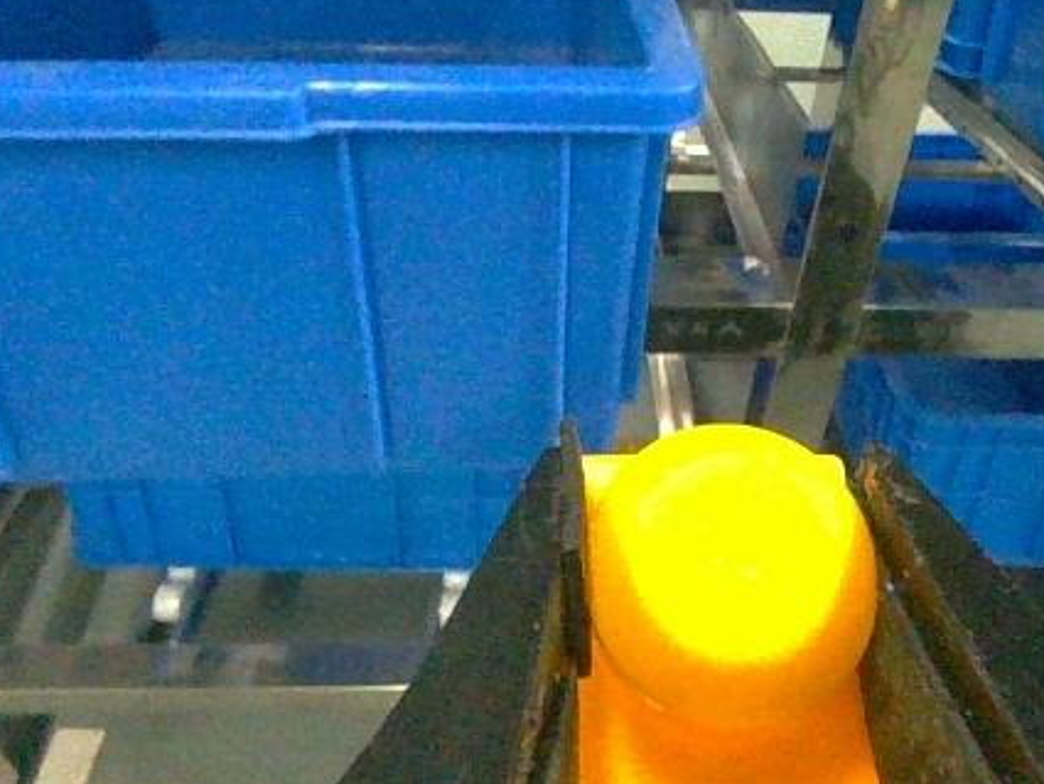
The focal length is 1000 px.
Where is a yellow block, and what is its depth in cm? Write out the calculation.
Location: (728, 573)
Endpoints: (590, 627), (873, 627)
Size in the image = 873 - 590 = 283 px
Real size ≈ 2.5 cm
Depth = focal length * real size / size in the image = 1000 * 2.5 / 283 = 8.8 cm
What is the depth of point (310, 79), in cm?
27.4
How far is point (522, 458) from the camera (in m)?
0.39
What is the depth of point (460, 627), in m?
0.07
